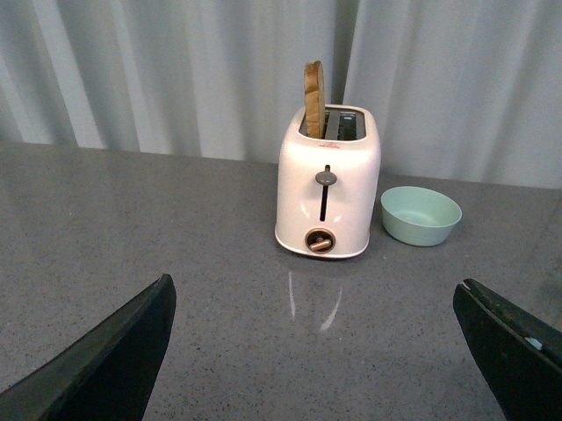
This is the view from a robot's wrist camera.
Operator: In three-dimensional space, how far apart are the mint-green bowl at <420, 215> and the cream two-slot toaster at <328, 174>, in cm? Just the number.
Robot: 27.2
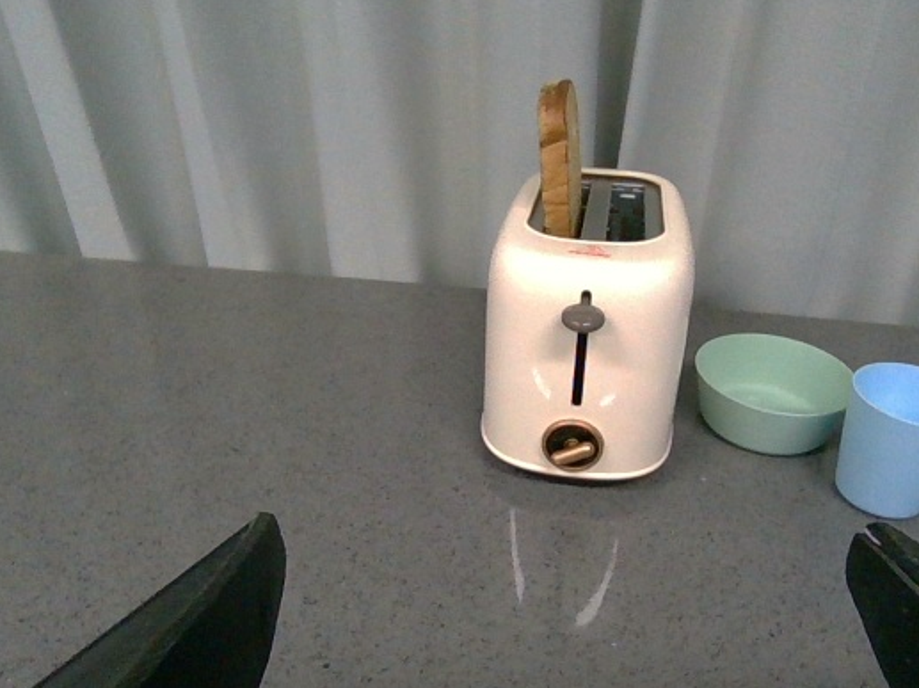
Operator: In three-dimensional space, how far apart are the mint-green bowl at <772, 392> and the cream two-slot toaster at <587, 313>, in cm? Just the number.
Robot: 26.9
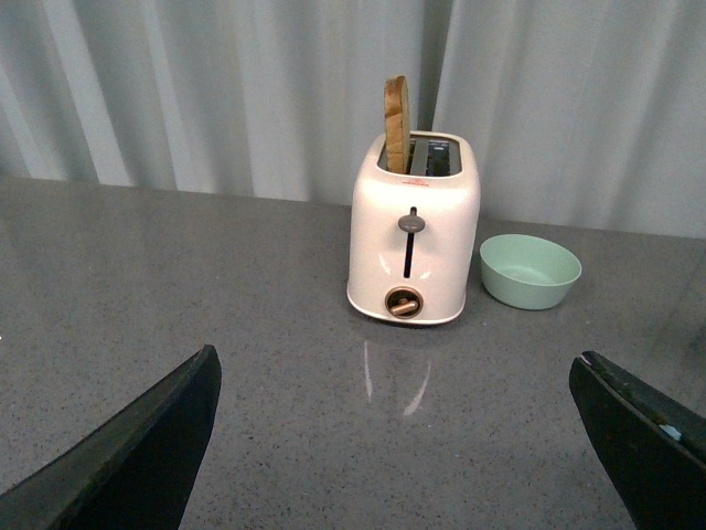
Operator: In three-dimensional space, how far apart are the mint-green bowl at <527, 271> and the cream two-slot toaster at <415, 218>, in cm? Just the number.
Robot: 27.0
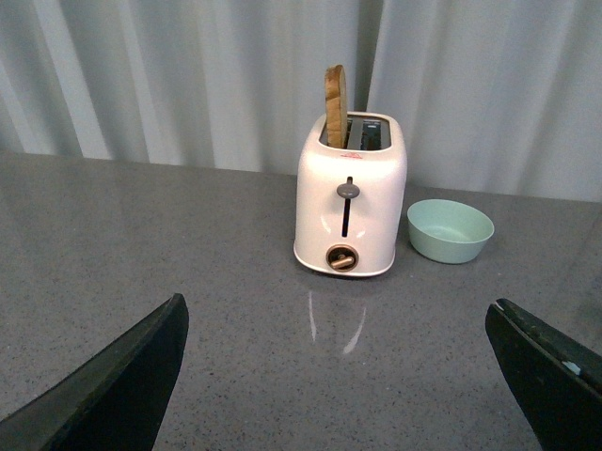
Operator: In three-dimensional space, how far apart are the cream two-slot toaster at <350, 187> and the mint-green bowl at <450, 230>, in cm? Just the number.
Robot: 27.3
